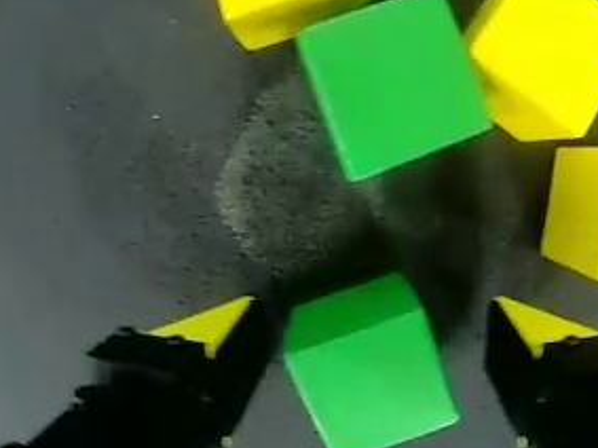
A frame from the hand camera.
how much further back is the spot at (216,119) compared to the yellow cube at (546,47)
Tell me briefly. My estimate is 3.7 centimeters.
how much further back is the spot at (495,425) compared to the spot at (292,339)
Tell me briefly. My estimate is 2.6 centimeters.
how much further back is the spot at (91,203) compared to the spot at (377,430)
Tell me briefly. My estimate is 3.0 centimeters.
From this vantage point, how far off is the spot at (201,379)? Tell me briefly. Its depth is about 7.6 centimeters.
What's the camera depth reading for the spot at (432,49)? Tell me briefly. It's roughly 7.2 centimeters from the lens.
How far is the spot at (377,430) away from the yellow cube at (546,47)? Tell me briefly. roughly 8.2 centimeters
